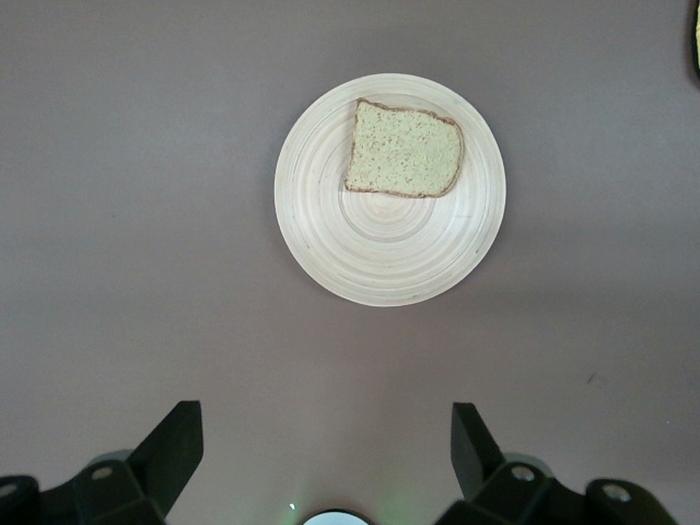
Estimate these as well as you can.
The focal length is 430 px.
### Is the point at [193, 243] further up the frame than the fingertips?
yes

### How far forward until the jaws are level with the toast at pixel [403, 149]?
around 39.9 centimeters

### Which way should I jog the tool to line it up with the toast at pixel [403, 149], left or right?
right

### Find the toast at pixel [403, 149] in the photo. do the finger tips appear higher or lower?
lower

